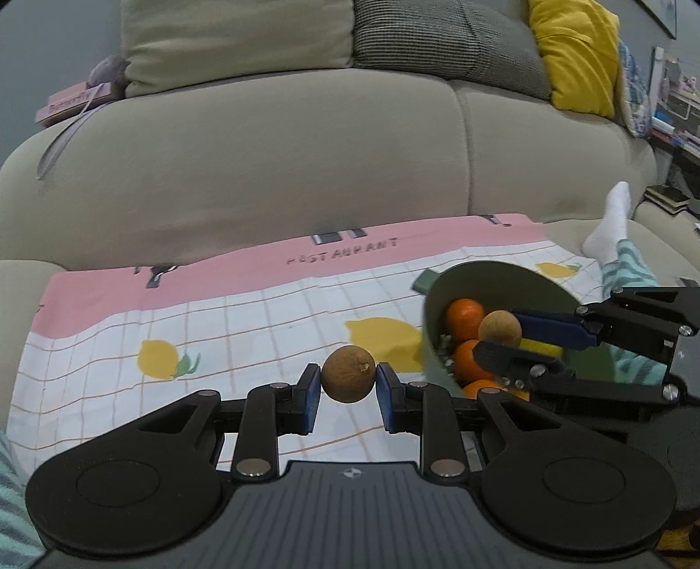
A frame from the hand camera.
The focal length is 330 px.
direct distance the yellow cushion at (576, 54)–the green bowl at (505, 280): 0.731 m.
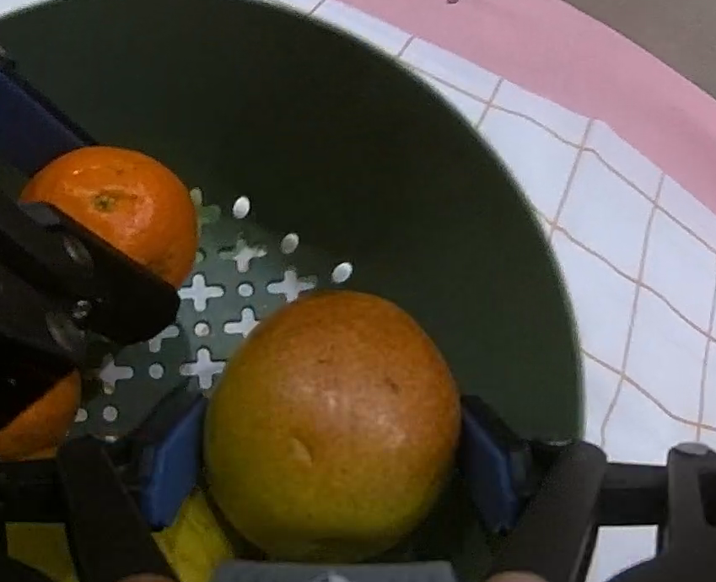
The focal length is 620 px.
direct distance pixel (191, 15)–the larger orange-green fruit at (335, 424): 0.117 m.
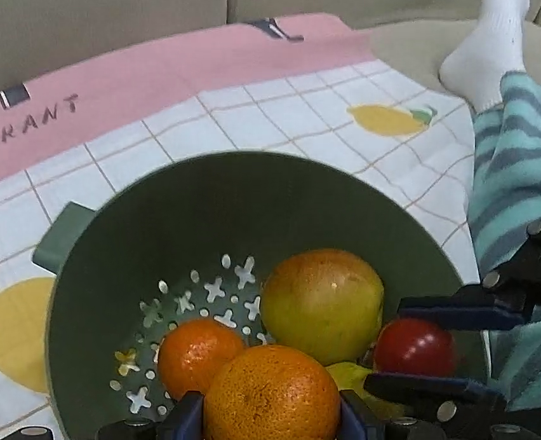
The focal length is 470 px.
direct distance the small red fruit at (416, 345)–the yellow-red apple at (320, 307): 0.064 m.
